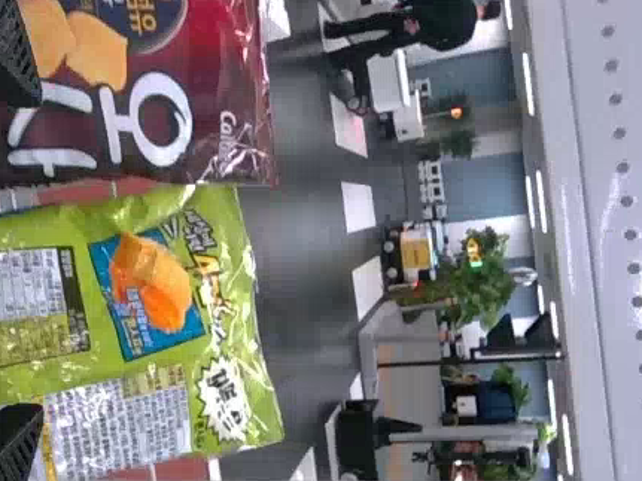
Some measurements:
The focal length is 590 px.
What's the distance from my viewpoint to the point at (x=189, y=356)?
317 mm
Distance between the point at (x=636, y=88) and the point at (x=222, y=167) please
211 mm
Give the depth of the point at (x=222, y=167) relative to the camera.
337 mm
Judging from the image, how far is the point at (x=102, y=259) from the point at (x=204, y=446)?
119 mm
the point at (x=195, y=267) further than 500 mm from cam
(yes/no)
no
What's the distance to the point at (x=102, y=259) from the camera position?
305 mm
The point at (x=189, y=356) is how far from the point at (x=195, y=267)?
51 mm
For this photo, is the point at (x=636, y=88) or the point at (x=255, y=60) closer to the camera?
the point at (x=636, y=88)
